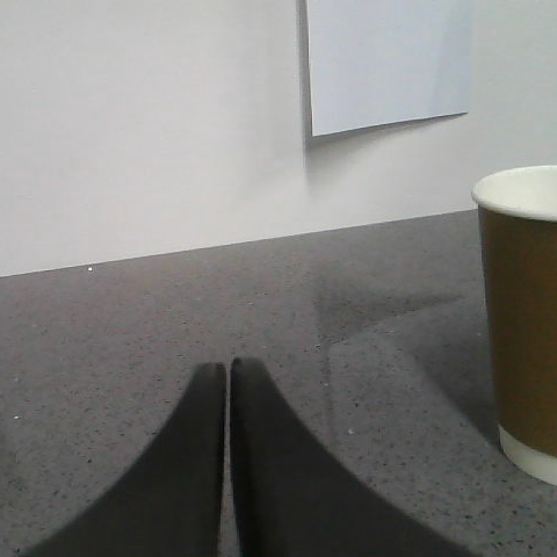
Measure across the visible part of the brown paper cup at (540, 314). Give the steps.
Real span ≈ 14.8 cm
Edges: (540, 167), (540, 478)
Span in pixels = 478 − 167 = 311 px
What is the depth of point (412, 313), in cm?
44.4
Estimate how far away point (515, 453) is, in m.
0.275
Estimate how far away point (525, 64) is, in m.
0.628
